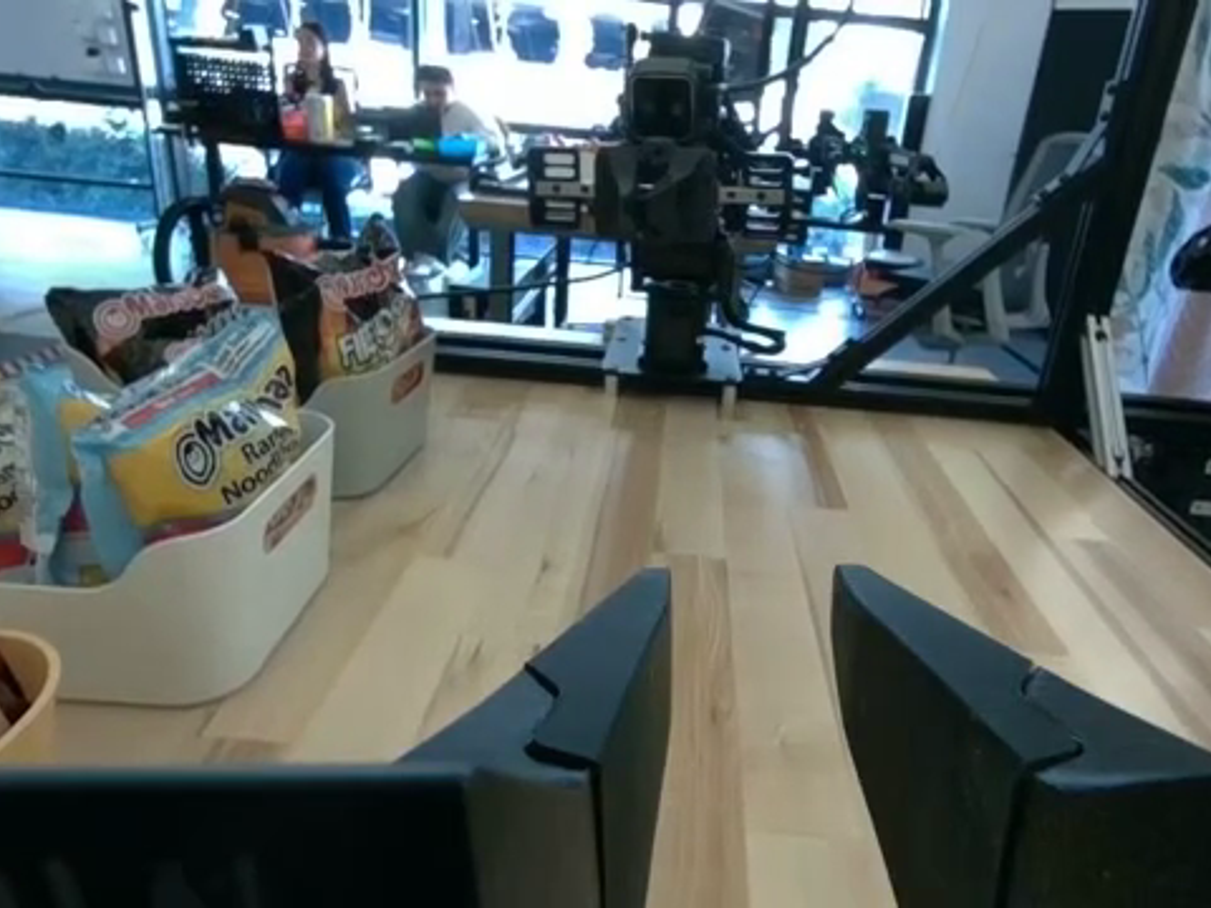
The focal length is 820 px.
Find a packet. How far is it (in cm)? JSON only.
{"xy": [193, 442], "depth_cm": 30.6}
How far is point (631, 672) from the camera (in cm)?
7.4
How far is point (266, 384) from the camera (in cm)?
36.1
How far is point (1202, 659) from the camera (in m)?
0.43
